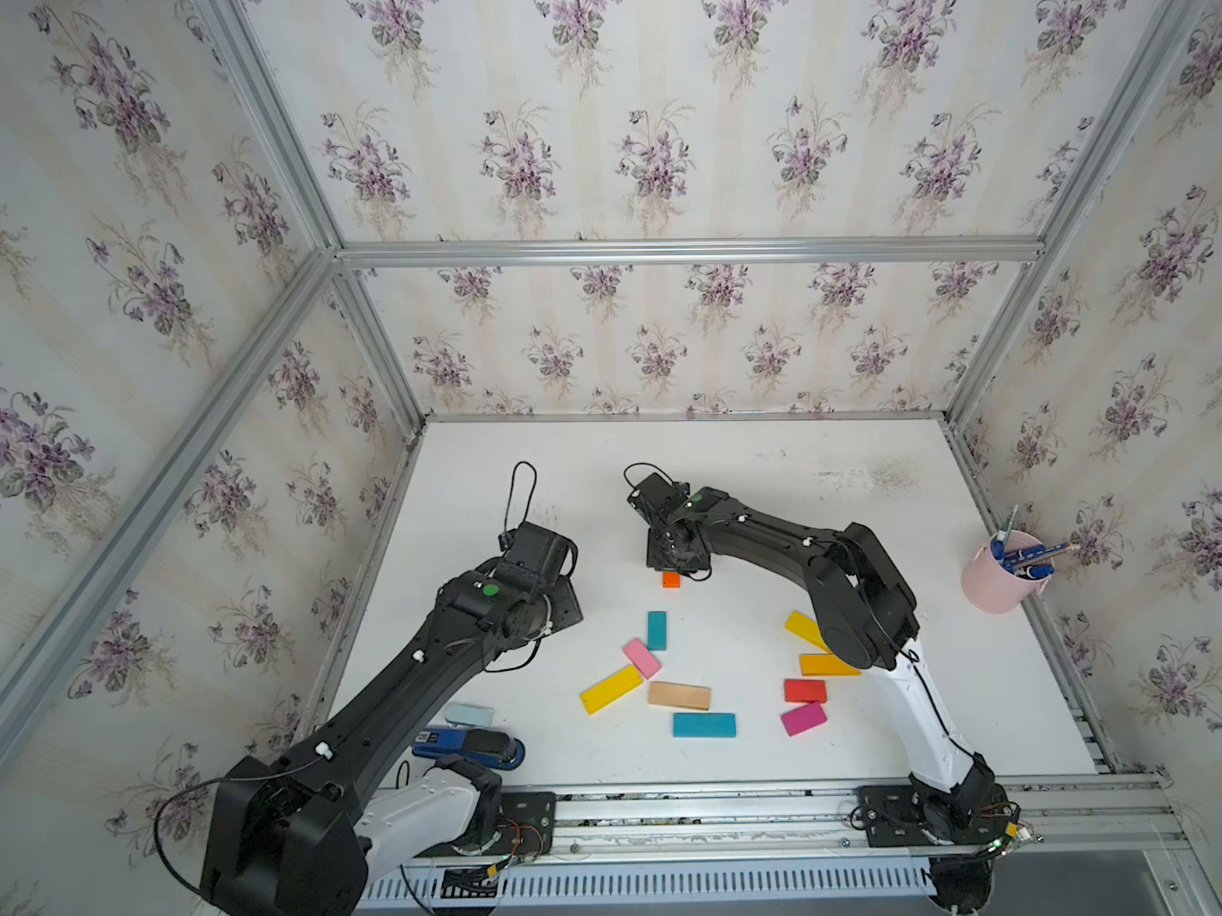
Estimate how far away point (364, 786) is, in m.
0.424
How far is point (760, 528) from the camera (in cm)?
66.3
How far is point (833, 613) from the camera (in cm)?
55.8
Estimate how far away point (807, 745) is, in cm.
81.9
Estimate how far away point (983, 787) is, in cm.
66.8
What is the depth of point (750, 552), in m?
0.659
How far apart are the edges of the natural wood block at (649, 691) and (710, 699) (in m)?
0.094
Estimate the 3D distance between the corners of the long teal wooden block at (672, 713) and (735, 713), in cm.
9.2
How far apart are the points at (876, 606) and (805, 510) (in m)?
0.520
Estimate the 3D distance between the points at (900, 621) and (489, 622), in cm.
41.8
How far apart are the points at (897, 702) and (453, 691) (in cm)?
45.3
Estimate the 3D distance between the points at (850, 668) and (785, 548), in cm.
14.3
